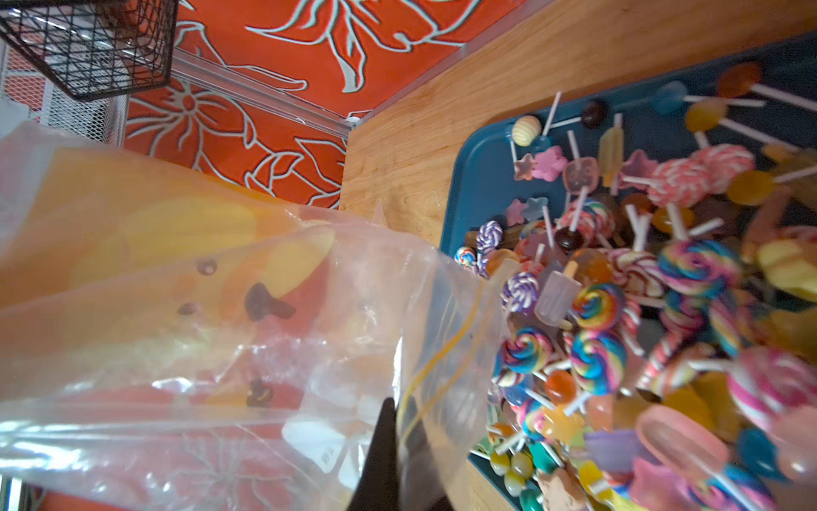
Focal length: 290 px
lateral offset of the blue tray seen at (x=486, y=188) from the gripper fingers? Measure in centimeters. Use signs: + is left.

-8.0

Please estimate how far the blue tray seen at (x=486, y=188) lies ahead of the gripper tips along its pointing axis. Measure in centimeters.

20.3

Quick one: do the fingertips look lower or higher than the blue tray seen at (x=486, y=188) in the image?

lower

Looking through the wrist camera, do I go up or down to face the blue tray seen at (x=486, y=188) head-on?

up

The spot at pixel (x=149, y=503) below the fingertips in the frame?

yes

